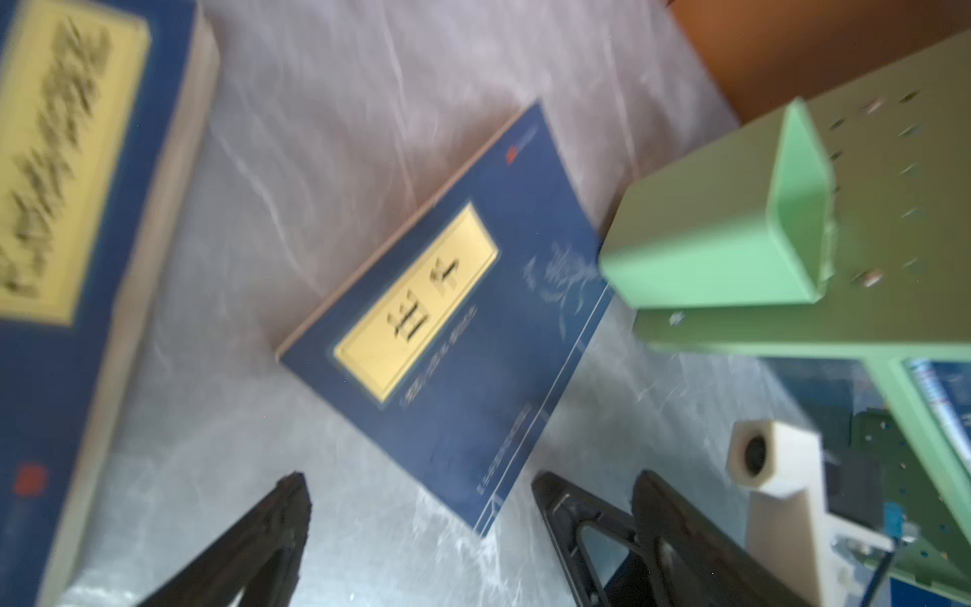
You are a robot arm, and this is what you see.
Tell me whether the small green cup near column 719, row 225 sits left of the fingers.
no
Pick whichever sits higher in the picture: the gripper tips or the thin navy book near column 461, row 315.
In the picture, the thin navy book near column 461, row 315 appears higher than the gripper tips.
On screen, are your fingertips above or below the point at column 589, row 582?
The fingertips appear above the point at column 589, row 582 in the image.
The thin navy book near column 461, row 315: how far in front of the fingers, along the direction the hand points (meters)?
Something like 0.087 m.
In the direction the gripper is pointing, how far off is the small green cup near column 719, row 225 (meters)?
Estimated 0.105 m.
